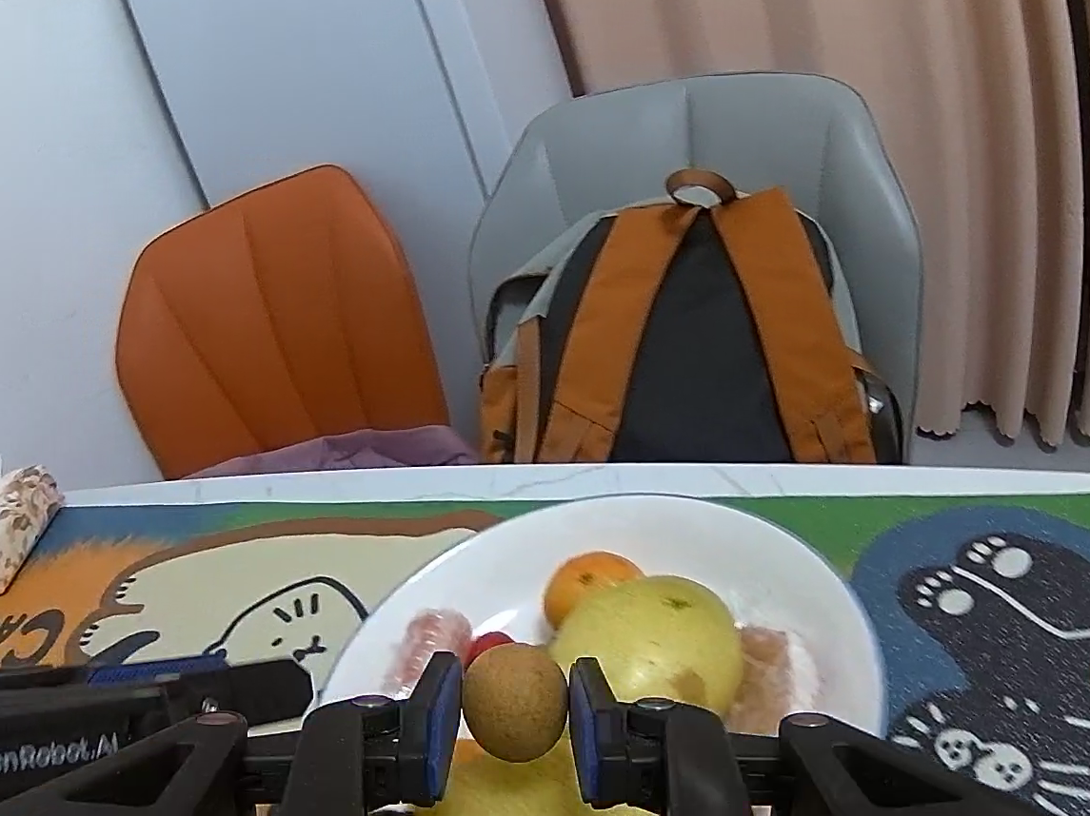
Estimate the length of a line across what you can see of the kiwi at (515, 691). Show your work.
Physical size ≈ 2.3 cm
Opposite edges: (515, 643), (515, 763)
Size in pixels = 763 − 643 = 120 px
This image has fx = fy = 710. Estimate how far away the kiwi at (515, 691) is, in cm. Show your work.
Distance = focal length × physical size / size in pixels = 710 × 2.3 / 120 = 13.6 cm
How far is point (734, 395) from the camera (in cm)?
55.9
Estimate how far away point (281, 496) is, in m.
0.497
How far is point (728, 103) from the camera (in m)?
0.630
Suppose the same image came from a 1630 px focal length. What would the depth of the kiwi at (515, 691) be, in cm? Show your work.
Distance = focal length × physical size / size in pixels = 1630 × 2.3 / 120 = 31.2 cm
